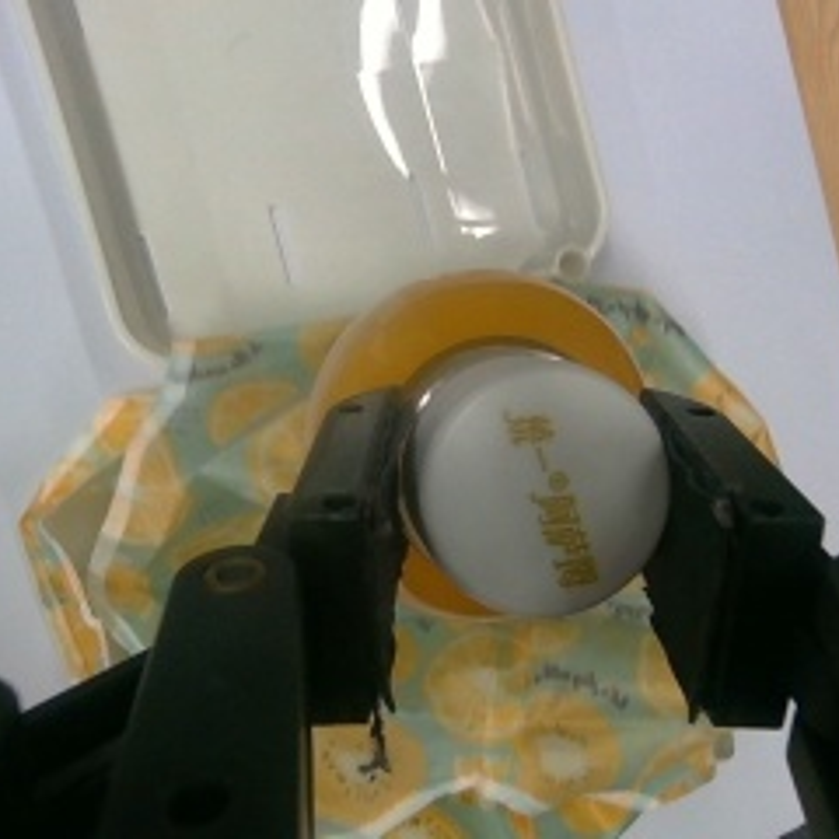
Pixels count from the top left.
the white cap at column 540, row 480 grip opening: 1.2 inches
